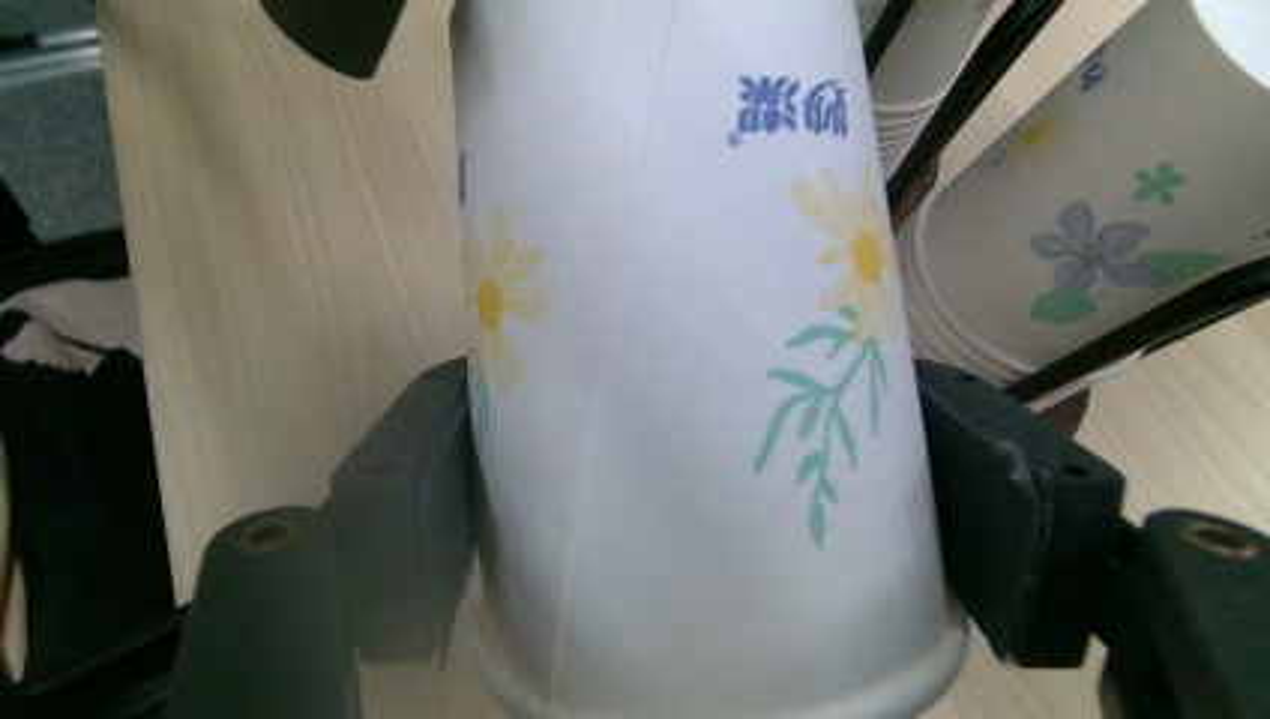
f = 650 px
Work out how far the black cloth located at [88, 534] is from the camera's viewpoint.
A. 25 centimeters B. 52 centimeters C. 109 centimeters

A

